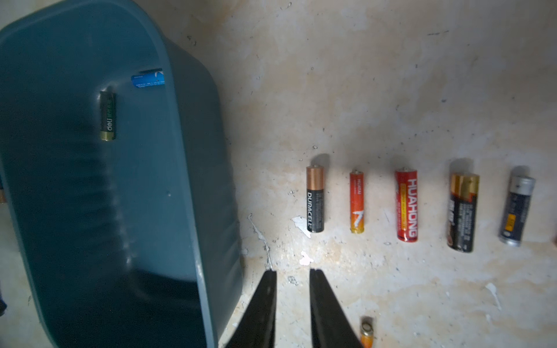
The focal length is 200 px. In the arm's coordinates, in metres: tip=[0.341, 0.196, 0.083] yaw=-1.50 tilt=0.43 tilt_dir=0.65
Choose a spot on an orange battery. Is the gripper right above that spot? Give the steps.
Orange battery: pixel (356, 175)
Spot straight below the gripper: (308, 232)
Gap right in the image ≈ 0.033 m
Gap up in the image ≈ 0.043 m
Image right, in the arm's axes = (cos(yaw), sin(yaw)) = (cos(-1.50), sin(-1.50)) = (0.071, -0.997)
Image up, in the arm's axes = (-sin(yaw), cos(yaw)) = (0.997, 0.071)
Move = gap right × image right + gap up × image up = 0.033 × (0.071, -0.997) + 0.043 × (0.997, 0.071) = (0.045, -0.030) m
Goal = tip + move = (0.341, 0.196) + (0.045, -0.030) = (0.386, 0.166) m
Length of the move = √(0.045² + (-0.030)²) = 0.054 m
Lined up (within 0.02 m)? 0.054 ≥ 0.02, so no
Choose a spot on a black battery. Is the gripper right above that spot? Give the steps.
Black battery: pixel (465, 183)
Spot straight below the gripper: (308, 232)
Gap right in the image ≈ 0.099 m
Gap up in the image ≈ 0.040 m
Image right, in the arm's axes = (cos(yaw), sin(yaw)) = (cos(-1.50), sin(-1.50)) = (0.071, -0.997)
Image up, in the arm's axes = (-sin(yaw), cos(yaw)) = (0.997, 0.071)
Move = gap right × image right + gap up × image up = 0.099 × (0.071, -0.997) + 0.040 × (0.997, 0.071) = (0.047, -0.096) m
Goal = tip + move = (0.341, 0.196) + (0.047, -0.096) = (0.388, 0.100) m
Length of the move = √(0.047² + (-0.096)²) = 0.107 m
Lined up (within 0.02 m)? 0.107 ≥ 0.02, so no
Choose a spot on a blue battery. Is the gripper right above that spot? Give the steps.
Blue battery: pixel (149, 77)
Spot straight below the gripper: (308, 232)
Gap right in the image ≈ -0.140 m
Gap up in the image ≈ 0.117 m
Image right, in the arm's axes = (cos(yaw), sin(yaw)) = (cos(-1.50), sin(-1.50)) = (0.071, -0.997)
Image up, in the arm's axes = (-sin(yaw), cos(yaw)) = (0.997, 0.071)
Move = gap right × image right + gap up × image up = -0.140 × (0.071, -0.997) + 0.117 × (0.997, 0.071) = (0.107, 0.148) m
Goal = tip + move = (0.341, 0.196) + (0.107, 0.148) = (0.448, 0.344) m
Length of the move = √(0.107² + 0.148²) = 0.183 m
Lined up (within 0.02 m)? 0.183 ≥ 0.02, so no
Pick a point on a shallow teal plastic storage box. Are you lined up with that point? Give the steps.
Shallow teal plastic storage box: pixel (122, 208)
Spot straight below the gripper: (308, 232)
Gap right in the image ≈ -0.197 m
Gap up in the image ≈ 0.002 m
Image right, in the arm's axes = (cos(yaw), sin(yaw)) = (cos(-1.50), sin(-1.50)) = (0.071, -0.997)
Image up, in the arm's axes = (-sin(yaw), cos(yaw)) = (0.997, 0.071)
Move = gap right × image right + gap up × image up = -0.197 × (0.071, -0.997) + 0.002 × (0.997, 0.071) = (-0.012, 0.197) m
Goal = tip + move = (0.341, 0.196) + (-0.012, 0.197) = (0.329, 0.393) m
Length of the move = √((-0.012)² + 0.197²) = 0.197 m
Lined up (within 0.02 m)? 0.197 ≥ 0.02, so no
